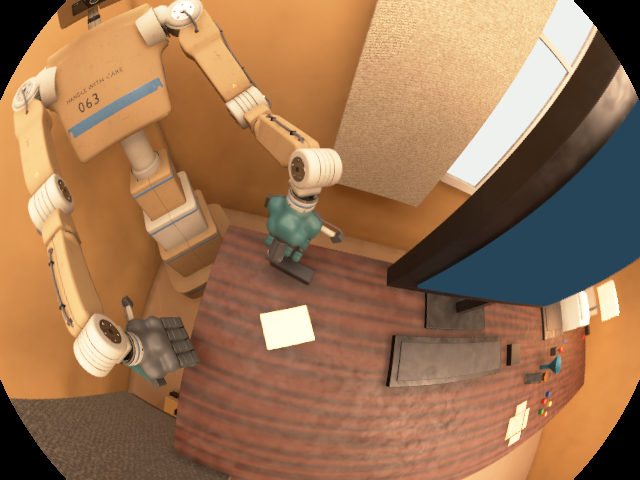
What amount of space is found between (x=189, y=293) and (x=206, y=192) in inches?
29.41

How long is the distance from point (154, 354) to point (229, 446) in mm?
369

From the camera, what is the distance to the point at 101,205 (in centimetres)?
60.1

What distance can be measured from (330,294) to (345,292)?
4.6 centimetres

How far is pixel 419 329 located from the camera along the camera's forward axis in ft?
1.91

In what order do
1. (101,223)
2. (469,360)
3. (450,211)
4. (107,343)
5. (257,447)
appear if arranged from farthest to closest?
1. (450,211)
2. (101,223)
3. (469,360)
4. (257,447)
5. (107,343)

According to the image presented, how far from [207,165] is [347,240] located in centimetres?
111.6

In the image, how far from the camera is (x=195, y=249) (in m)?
0.91

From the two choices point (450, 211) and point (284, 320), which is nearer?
point (284, 320)

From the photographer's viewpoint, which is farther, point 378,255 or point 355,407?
point 378,255

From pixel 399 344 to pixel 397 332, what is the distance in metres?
0.04

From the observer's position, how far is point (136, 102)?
1.002 ft

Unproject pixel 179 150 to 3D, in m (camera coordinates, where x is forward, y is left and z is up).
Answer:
(1.020, 0.872, 0.555)

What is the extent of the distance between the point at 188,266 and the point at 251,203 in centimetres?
63.7

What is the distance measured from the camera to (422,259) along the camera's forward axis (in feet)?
1.05

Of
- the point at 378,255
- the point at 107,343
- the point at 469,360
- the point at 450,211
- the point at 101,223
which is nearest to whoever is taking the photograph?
the point at 107,343

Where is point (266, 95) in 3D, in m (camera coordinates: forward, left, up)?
(0.711, 0.222, 0.600)

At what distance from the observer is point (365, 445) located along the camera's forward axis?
0.39 m

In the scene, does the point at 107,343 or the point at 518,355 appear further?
the point at 518,355

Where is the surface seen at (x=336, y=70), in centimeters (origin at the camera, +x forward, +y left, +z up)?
(58.7, -6.0, 61.3)

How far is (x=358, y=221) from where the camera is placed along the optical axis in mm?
1398

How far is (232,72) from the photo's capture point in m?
0.38

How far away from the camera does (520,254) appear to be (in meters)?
0.22
